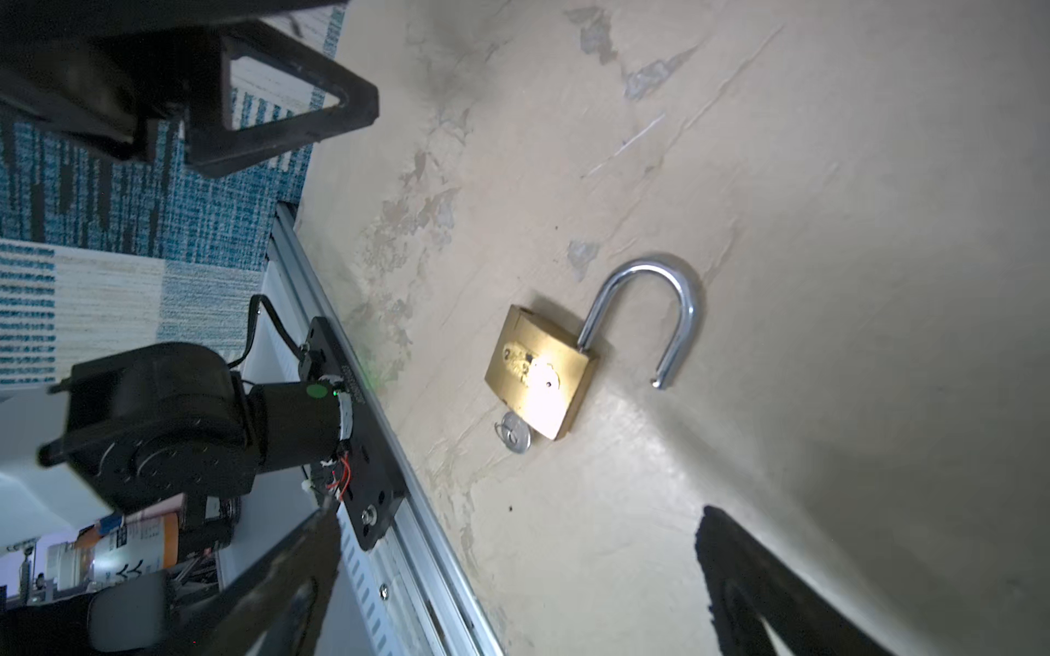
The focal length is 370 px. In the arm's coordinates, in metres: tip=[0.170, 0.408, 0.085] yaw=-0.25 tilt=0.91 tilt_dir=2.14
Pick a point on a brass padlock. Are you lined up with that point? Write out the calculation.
Brass padlock: at (541, 365)
Going straight down, the gripper lands at: (635, 473)
Gap right in the picture ≈ -0.034 m
Gap up in the picture ≈ 0.040 m
Picture right, in the arm's axes = (cos(yaw), sin(yaw)) = (cos(-0.25), sin(-0.25)) = (0.969, -0.247)
Picture up, in the arm's axes = (-sin(yaw), cos(yaw)) = (0.247, 0.969)
Move = gap right × picture right + gap up × picture up = -0.034 × (0.969, -0.247) + 0.040 × (0.247, 0.969) = (-0.023, 0.047) m
Target = tip + move = (0.170, 0.408) + (-0.023, 0.047) = (0.147, 0.455) m
Length of the move = √((-0.023)² + 0.047²) = 0.052 m
Lined up (within 0.02 m)? 0.052 ≥ 0.02, so no
